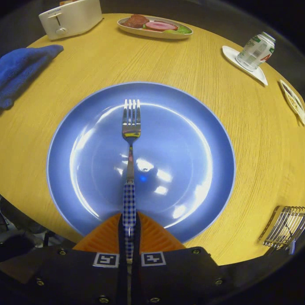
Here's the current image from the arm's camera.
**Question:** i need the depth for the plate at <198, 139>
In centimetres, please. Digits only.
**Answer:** 17.1

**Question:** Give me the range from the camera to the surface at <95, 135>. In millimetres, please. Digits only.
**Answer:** 152

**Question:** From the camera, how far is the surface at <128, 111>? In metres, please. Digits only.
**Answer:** 0.161

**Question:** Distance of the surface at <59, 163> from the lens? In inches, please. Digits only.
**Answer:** 4.9

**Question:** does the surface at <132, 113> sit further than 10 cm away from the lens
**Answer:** yes

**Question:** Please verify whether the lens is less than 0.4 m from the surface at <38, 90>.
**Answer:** yes

